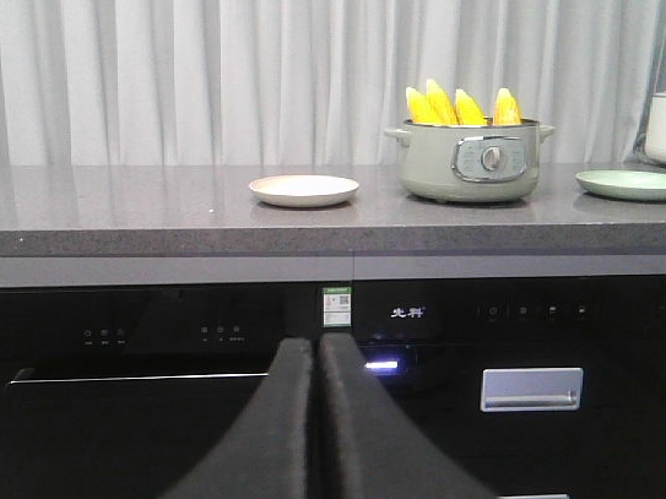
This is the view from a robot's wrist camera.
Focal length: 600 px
- depth to the pale green pot at x=471, y=162: 0.99 m.
- the point at x=562, y=75 camera depth: 1.50 m.
- larger camera distance the point at x=385, y=418 or the point at x=526, y=93: The point at x=526, y=93.
